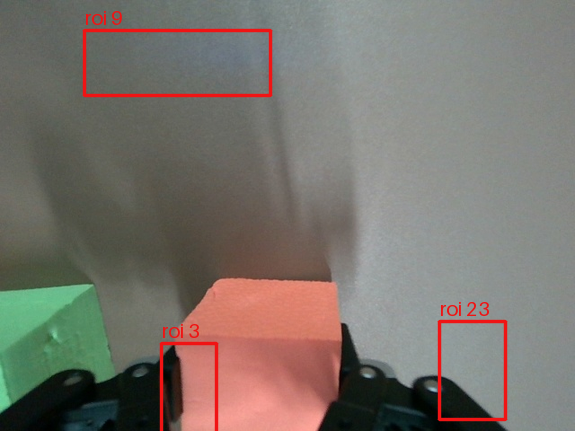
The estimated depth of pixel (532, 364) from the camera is 19.0 centimeters.
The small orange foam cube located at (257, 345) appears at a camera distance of 12.1 centimeters.
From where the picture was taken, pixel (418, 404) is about 10.4 centimeters away.
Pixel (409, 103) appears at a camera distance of 15.8 centimeters.
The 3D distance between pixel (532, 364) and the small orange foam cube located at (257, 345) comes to 16.4 centimeters.
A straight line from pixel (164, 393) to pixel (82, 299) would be 9.4 centimeters long.
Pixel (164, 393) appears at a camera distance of 9.5 centimeters.
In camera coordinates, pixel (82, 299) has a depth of 16.3 centimeters.
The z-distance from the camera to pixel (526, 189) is 16.9 centimeters.
